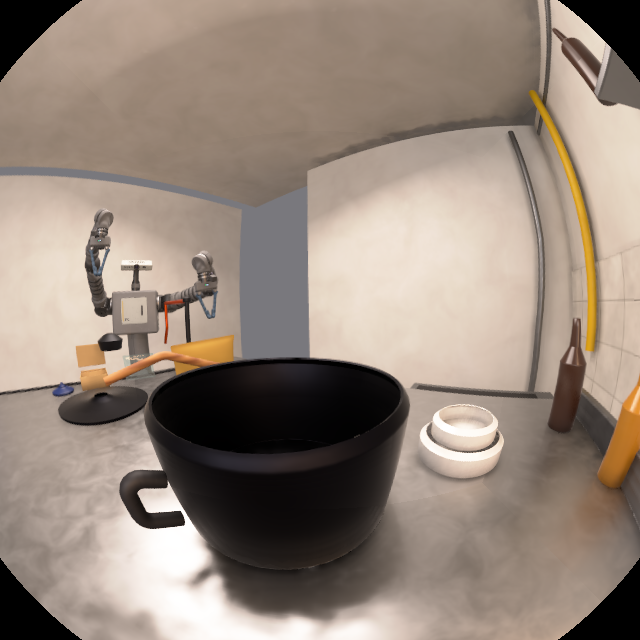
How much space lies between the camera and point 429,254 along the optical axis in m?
1.53

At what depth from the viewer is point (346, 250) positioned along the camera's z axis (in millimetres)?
1919

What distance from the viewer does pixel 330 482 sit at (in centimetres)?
16.7

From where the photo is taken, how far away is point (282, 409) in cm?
51.7

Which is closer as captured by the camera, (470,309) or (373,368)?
(373,368)

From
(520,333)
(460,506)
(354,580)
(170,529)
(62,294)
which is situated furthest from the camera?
(62,294)

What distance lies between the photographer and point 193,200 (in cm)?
238.5

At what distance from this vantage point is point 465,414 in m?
0.46

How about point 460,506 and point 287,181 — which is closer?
point 460,506

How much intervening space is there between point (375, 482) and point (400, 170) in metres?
2.01

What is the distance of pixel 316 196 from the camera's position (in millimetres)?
2061

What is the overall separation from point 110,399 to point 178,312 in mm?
2022

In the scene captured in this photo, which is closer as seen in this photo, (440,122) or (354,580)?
(354,580)

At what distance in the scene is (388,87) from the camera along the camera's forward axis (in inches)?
40.17

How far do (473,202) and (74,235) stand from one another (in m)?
3.39

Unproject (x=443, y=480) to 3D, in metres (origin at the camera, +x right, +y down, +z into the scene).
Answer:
(0.227, 0.295, 0.332)

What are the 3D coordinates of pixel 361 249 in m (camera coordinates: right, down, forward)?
(0.330, -0.561, 1.839)

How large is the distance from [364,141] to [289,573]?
2.48 m

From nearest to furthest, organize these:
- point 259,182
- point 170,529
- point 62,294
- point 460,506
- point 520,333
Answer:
point 170,529, point 460,506, point 520,333, point 62,294, point 259,182

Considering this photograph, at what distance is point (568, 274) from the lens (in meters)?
0.93

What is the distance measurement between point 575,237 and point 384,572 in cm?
180.3

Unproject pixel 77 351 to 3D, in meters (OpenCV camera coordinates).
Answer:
(-0.991, 0.129, 0.618)

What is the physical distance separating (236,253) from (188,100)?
210.6cm
